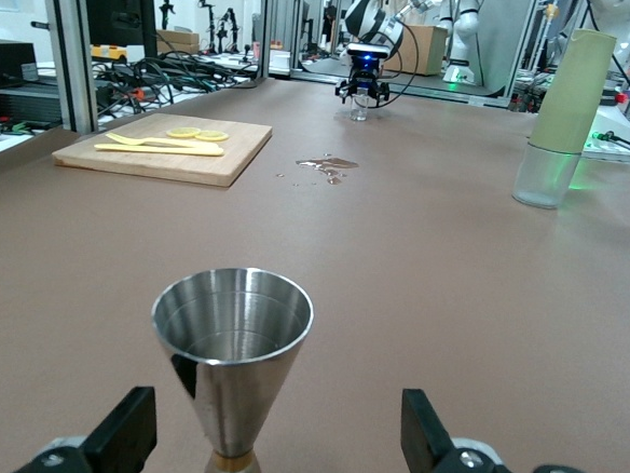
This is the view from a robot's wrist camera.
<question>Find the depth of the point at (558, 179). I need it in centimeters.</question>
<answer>59.4 cm</answer>
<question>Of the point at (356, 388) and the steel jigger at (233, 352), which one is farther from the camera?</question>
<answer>the point at (356, 388)</answer>
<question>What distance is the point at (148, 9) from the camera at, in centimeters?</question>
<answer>125.4 cm</answer>
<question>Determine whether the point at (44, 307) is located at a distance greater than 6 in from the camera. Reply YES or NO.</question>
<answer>YES</answer>
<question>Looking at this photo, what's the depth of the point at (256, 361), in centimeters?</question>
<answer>10.6 cm</answer>
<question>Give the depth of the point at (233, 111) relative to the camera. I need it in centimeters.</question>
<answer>101.5 cm</answer>
